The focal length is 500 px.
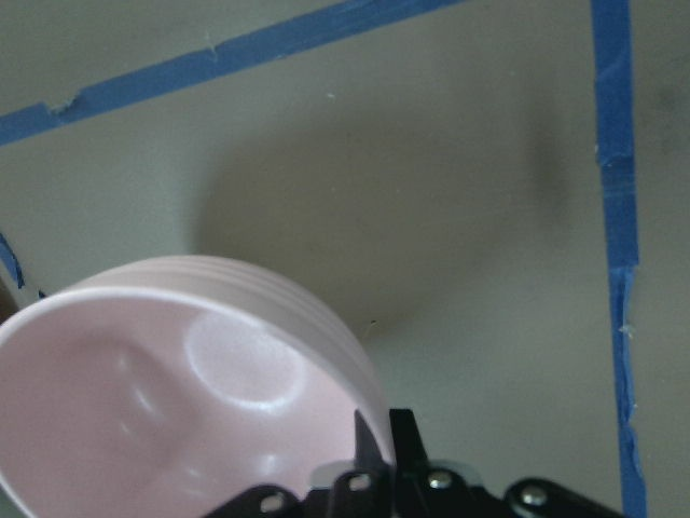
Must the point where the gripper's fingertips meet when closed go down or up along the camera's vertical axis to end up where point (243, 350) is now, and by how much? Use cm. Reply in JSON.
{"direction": "up", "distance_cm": 2.6}

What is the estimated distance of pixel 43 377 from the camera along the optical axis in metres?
0.150

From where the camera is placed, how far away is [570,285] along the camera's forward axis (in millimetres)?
178

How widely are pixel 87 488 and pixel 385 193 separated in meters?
0.136

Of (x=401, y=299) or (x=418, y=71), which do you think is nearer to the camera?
(x=418, y=71)

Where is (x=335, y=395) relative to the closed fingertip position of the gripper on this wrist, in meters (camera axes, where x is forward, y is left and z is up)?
(0.006, 0.016, 0.013)

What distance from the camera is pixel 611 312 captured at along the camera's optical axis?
180 mm

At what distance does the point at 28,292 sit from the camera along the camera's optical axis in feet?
0.738

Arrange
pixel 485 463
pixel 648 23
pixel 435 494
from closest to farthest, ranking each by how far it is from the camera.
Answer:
1. pixel 435 494
2. pixel 648 23
3. pixel 485 463

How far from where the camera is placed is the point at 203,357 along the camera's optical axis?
0.597ft

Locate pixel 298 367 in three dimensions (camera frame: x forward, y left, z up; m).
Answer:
(0.175, 0.017, -0.037)

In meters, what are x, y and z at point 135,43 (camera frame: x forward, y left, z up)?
(0.166, 0.070, 0.072)

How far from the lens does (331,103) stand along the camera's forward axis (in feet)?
0.537

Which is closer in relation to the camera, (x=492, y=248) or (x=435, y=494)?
(x=435, y=494)

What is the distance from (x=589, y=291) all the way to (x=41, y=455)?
0.611 ft

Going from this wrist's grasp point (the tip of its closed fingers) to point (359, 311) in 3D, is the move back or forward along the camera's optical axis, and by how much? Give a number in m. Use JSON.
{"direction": "forward", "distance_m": 0.038}

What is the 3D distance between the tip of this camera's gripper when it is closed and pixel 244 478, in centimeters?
5.6

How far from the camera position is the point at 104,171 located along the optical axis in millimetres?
190

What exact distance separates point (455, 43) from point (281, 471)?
0.152 metres

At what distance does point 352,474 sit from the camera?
115mm

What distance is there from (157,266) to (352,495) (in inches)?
3.09

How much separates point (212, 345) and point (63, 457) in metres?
0.056

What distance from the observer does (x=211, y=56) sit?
16.4 centimetres

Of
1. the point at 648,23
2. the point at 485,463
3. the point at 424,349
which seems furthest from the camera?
the point at 485,463

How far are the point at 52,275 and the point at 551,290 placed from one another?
8.09 inches

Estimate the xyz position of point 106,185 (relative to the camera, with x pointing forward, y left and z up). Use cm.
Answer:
(19.2, 9.2, 2.9)

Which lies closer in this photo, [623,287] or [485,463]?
[623,287]
